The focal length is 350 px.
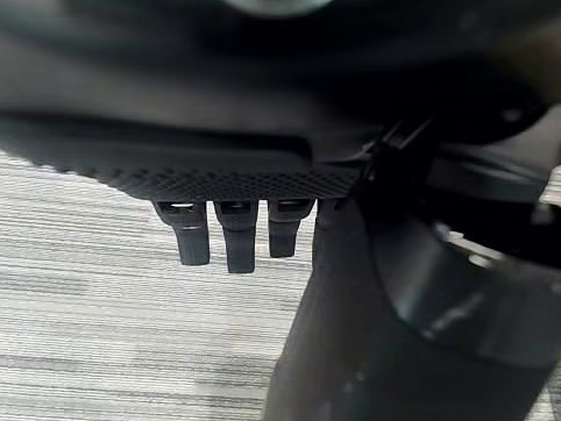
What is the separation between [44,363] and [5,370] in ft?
0.193

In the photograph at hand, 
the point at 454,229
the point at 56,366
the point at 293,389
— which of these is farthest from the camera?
the point at 56,366

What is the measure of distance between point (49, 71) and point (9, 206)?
75.1cm

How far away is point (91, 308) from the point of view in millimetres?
568

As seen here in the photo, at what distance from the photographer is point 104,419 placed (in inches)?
19.74

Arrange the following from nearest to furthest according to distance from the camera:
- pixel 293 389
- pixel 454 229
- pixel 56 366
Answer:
1. pixel 454 229
2. pixel 293 389
3. pixel 56 366

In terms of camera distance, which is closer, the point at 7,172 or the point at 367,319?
the point at 367,319

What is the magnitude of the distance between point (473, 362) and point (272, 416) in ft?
0.193

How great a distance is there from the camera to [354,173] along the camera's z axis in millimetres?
77

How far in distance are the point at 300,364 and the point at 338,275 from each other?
0.025 metres

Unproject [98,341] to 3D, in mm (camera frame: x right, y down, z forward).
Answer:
(-296, 213, 547)

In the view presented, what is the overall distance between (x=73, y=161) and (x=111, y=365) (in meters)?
0.582

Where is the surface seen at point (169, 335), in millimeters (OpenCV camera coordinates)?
(-184, 207, 559)

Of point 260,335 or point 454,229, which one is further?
point 260,335

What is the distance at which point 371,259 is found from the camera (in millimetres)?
63

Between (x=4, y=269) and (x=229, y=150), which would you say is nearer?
(x=229, y=150)

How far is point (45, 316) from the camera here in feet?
1.826

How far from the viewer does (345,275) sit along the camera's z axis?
0.226 feet

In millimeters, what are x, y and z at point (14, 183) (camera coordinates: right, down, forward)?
(-505, -51, 655)

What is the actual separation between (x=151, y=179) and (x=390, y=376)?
0.061 m

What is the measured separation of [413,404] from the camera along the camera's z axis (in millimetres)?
58

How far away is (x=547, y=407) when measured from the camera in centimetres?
56.8

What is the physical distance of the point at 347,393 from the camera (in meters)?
0.065
